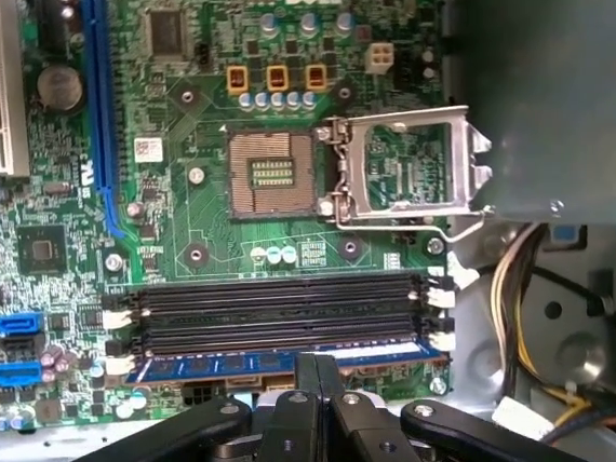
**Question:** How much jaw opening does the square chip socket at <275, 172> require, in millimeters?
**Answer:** approx. 40mm

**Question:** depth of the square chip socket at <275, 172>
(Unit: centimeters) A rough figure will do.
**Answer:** approx. 20cm

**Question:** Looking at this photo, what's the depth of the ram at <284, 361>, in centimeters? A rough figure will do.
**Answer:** approx. 19cm

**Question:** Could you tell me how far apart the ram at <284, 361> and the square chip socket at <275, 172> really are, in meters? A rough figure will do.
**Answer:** approx. 0.09m

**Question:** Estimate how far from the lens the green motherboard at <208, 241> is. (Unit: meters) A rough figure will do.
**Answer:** approx. 0.21m

